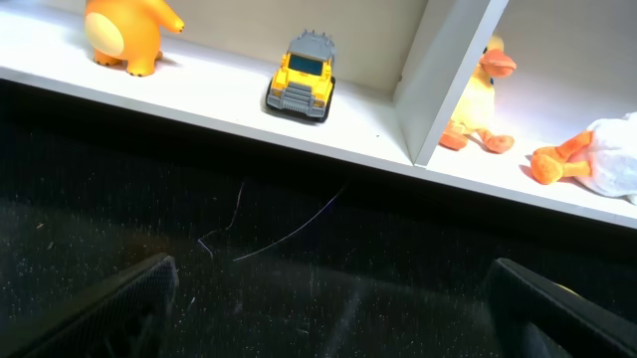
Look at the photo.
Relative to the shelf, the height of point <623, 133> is 6.5 centimeters.
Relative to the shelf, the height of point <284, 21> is 5.7 centimeters.
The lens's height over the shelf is 14.1 centimeters.
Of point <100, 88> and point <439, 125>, point <100, 88> is lower.
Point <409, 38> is 7.4 centimeters above the shelf.
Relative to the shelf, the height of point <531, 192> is 0.0 centimeters.
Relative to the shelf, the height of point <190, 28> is 1.8 centimeters.
